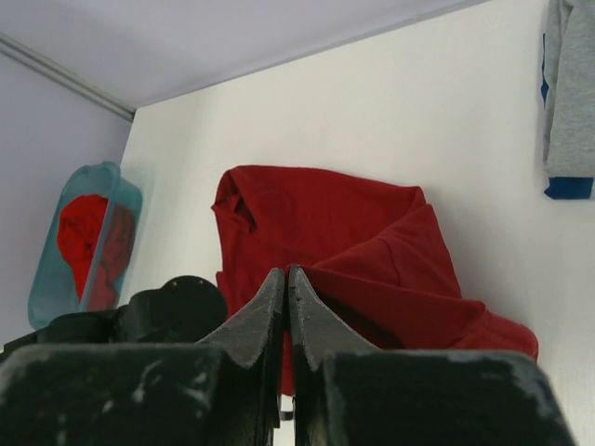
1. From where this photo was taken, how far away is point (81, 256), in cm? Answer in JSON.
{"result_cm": 75.9}
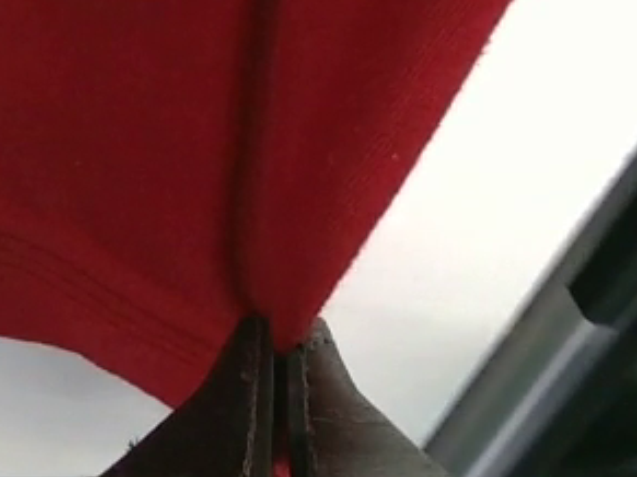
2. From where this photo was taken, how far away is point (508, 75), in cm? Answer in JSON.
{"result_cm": 16.0}
